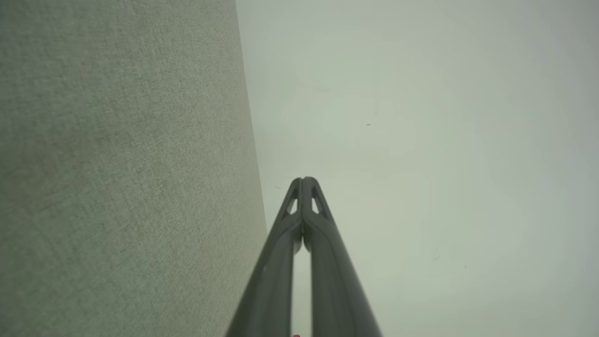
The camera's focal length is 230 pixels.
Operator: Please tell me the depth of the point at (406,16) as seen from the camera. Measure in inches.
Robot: 16.5 in.
